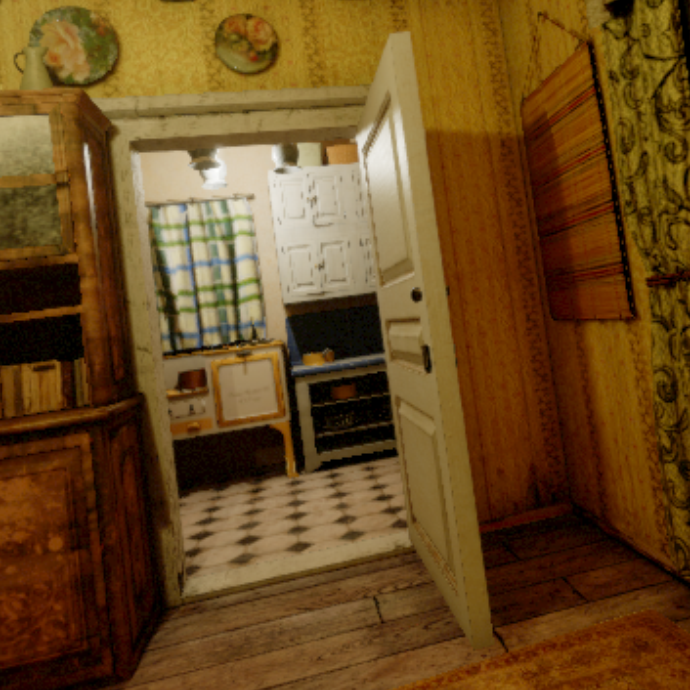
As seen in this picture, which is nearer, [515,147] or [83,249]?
[83,249]

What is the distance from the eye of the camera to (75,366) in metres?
2.76

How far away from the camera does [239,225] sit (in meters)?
5.50

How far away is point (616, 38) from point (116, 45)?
7.40ft

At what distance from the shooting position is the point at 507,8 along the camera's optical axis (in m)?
3.04

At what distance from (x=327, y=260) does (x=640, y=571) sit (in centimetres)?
345

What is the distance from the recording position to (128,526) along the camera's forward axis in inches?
105

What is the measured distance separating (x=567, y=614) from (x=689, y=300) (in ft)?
4.03

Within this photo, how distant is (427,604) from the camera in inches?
102

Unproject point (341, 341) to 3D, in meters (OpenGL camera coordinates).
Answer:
(-0.01, 0.06, -5.75)

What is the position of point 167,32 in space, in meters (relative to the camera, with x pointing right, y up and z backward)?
(-0.85, 1.52, -3.01)

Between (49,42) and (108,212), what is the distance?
2.86ft

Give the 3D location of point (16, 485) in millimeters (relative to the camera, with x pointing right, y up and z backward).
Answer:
(-1126, -471, -2447)

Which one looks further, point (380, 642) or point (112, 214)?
point (112, 214)

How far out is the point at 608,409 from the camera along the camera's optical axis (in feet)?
8.78

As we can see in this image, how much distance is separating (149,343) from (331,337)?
2.84 m

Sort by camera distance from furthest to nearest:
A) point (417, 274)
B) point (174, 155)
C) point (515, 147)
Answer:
point (174, 155) > point (515, 147) > point (417, 274)

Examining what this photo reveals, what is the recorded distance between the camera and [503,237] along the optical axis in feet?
10.4

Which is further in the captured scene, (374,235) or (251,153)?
(251,153)

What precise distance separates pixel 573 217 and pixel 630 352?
25.7 inches

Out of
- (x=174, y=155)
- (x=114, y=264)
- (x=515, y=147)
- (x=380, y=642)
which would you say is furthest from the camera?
(x=174, y=155)

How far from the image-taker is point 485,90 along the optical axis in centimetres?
315

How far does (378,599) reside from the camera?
2.73 m
